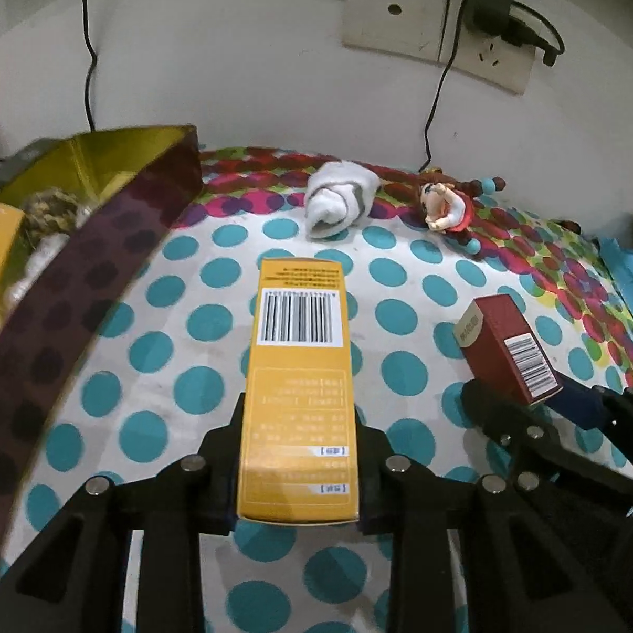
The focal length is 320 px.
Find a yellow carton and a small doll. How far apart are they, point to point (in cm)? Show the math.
Yellow carton: at (298, 475), depth ≈ 7.0 cm
Small doll: at (444, 200), depth ≈ 18.8 cm
Gap in the image plane ≈ 15.1 cm
Depth gap = 18.8 − 7.0 = 11.8 cm
Total distance = √(gap in the image plane² + depth gap²) = √(15.1² + 11.8²) = 19.2 cm
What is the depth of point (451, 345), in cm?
15.9
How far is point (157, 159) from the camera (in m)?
0.17
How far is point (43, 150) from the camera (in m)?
0.28
